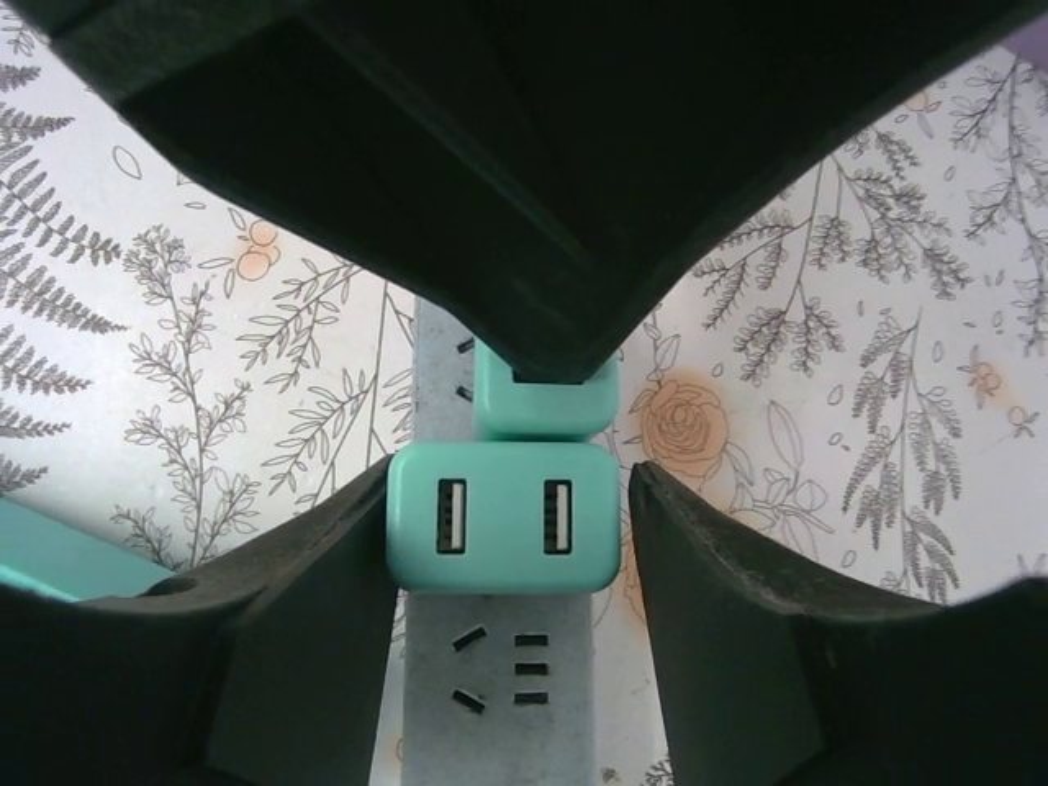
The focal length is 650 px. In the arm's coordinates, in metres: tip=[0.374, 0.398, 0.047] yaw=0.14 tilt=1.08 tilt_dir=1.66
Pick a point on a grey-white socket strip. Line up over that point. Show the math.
Grey-white socket strip: pixel (488, 721)
Where the gripper would land: (519, 473)
Error right in the image ~ -0.006 m
Error up in the image ~ -0.055 m
Image right, in the arm's axes = (cos(yaw), sin(yaw)) = (cos(0.14), sin(0.14)) = (0.990, 0.140)
Image up, in the arm's axes = (-sin(yaw), cos(yaw)) = (-0.140, 0.990)
Move = error right * image right + error up * image up = -0.006 * (0.990, 0.140) + (-0.055) * (-0.140, 0.990) = (0.002, -0.055) m
New position = tip + move = (0.374, 0.398) + (0.002, -0.055) = (0.376, 0.343) m
Length of the move = sqrt(0.002**2 + (-0.055)**2) = 0.055 m
Lined up to begin with (within 0.02 m)? 0.055 >= 0.02, so no
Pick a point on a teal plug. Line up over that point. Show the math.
Teal plug: pixel (485, 516)
Where the gripper would land: (519, 473)
Error right in the image ~ -0.008 m
Error up in the image ~ -0.010 m
Image right, in the arm's axes = (cos(yaw), sin(yaw)) = (cos(0.14), sin(0.14)) = (0.990, 0.140)
Image up, in the arm's axes = (-sin(yaw), cos(yaw)) = (-0.140, 0.990)
Move = error right * image right + error up * image up = -0.008 * (0.990, 0.140) + (-0.010) * (-0.140, 0.990) = (-0.007, -0.011) m
New position = tip + move = (0.374, 0.398) + (-0.007, -0.011) = (0.367, 0.387) m
Length of the move = sqrt((-0.007)**2 + (-0.011)**2) = 0.013 m
Lined up to begin with (within 0.02 m)? 0.013 < 0.02, so yes
